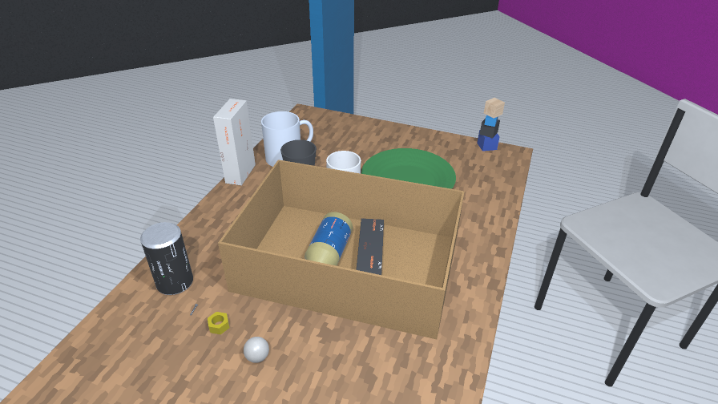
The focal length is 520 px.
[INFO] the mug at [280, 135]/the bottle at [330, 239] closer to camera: the bottle
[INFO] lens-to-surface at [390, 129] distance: 55.0 inches
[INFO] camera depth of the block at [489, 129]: 50.5 inches
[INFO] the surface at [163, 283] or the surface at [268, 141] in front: the surface at [163, 283]
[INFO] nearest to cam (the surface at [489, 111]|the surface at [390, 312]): the surface at [390, 312]
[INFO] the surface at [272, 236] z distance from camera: 41.5 inches
